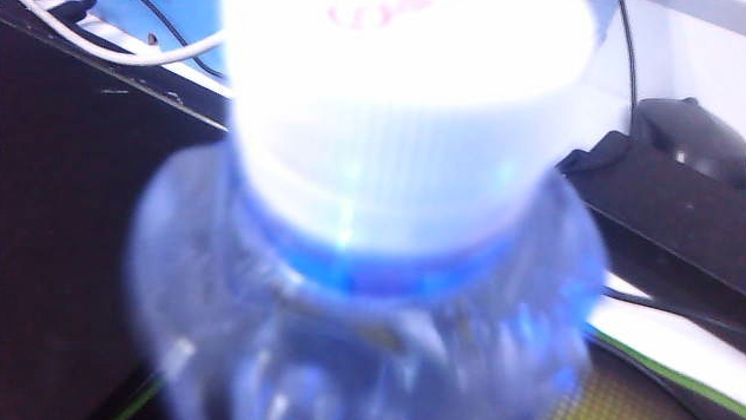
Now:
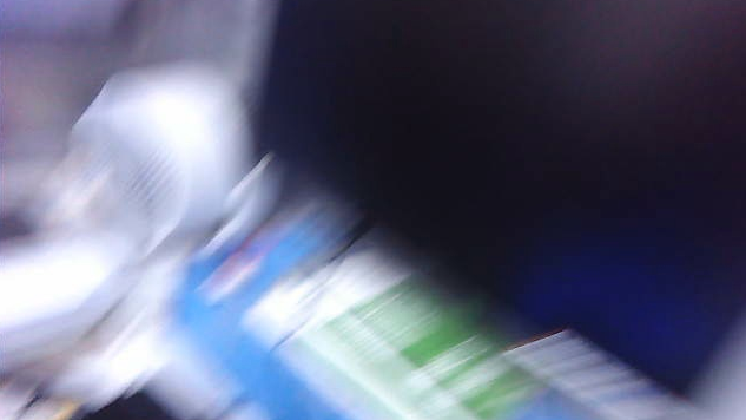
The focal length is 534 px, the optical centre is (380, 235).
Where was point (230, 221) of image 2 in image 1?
out of view
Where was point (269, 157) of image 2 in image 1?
out of view
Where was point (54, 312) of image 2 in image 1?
out of view
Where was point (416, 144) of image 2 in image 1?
out of view
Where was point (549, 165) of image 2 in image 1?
out of view
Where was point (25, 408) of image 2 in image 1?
out of view
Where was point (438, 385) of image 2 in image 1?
out of view
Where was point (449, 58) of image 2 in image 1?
out of view
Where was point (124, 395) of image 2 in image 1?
out of view
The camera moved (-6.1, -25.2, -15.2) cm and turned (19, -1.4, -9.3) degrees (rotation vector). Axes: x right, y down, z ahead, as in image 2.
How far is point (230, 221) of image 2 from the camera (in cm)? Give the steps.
Same point in image 1: out of view, so can't triangulate
Depth ≈ 66.4 cm
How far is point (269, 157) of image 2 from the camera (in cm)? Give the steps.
Same point in image 1: out of view, so can't triangulate
Depth ≈ 59.2 cm
